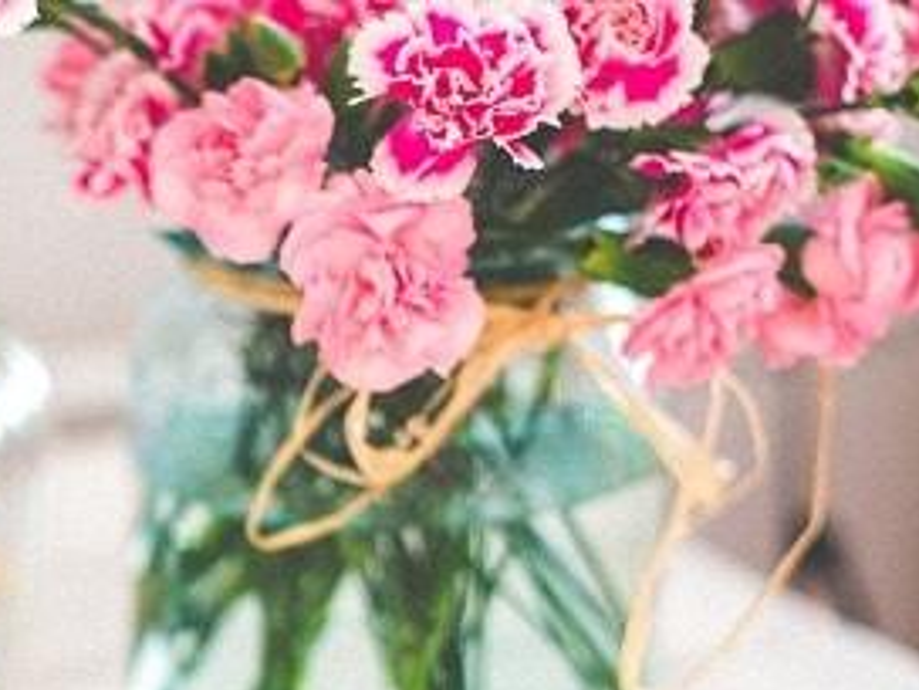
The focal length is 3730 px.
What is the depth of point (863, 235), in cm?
73.3
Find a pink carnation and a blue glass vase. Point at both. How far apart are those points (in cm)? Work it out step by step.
Pink carnation: at (383, 282), depth: about 71.1 cm
Blue glass vase: at (380, 630), depth: about 79.4 cm
Offset across the image: about 6.5 cm
Depth offset = 79.4 - 71.1 = 8.3 cm
Straight-line distance = sqrt(offset across the image^2 + depth offset^2) = sqrt(6.5^2 + 8.3^2) = 10.5 cm
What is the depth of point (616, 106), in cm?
69.8
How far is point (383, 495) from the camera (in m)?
0.78
